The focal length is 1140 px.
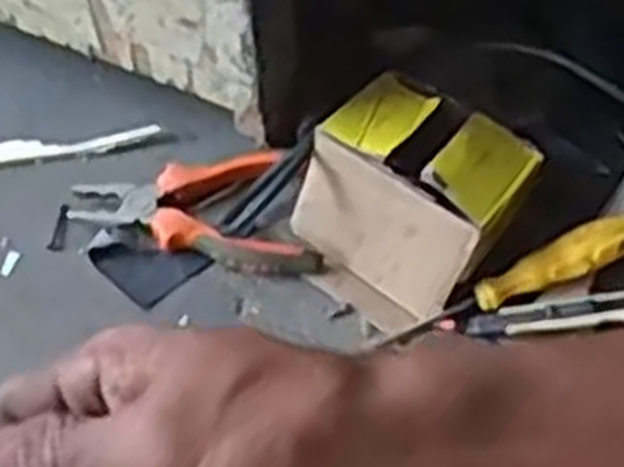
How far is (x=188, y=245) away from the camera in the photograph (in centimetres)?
70.8

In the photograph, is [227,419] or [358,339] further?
[358,339]

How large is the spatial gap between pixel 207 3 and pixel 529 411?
36.0cm

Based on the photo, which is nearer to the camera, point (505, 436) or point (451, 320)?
point (505, 436)

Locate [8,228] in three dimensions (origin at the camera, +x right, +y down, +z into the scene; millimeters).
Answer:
(-194, -3, 720)

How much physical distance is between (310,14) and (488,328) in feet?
0.805

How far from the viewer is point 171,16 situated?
65.1 centimetres

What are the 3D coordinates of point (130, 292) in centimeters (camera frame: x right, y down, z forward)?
(-11.3, 3.7, 70.3)

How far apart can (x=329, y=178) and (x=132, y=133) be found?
14.6 centimetres

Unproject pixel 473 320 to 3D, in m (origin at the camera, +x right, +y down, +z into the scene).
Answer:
(0.097, 0.053, 0.692)

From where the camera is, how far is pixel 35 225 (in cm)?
72.1

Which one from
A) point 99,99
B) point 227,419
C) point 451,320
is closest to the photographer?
point 227,419

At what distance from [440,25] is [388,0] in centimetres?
4.8

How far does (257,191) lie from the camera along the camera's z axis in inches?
29.13

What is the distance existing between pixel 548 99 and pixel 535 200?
68mm

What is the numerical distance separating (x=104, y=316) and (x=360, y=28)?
0.850 feet

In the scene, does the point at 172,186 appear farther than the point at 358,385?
Yes

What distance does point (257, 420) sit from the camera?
0.315m

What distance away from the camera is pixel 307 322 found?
703 mm

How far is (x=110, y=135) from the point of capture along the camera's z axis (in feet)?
2.477

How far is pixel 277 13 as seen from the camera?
2.172 feet

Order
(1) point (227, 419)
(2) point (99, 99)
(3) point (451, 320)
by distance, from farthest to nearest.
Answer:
(2) point (99, 99) → (3) point (451, 320) → (1) point (227, 419)

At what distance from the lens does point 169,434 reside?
0.310 m
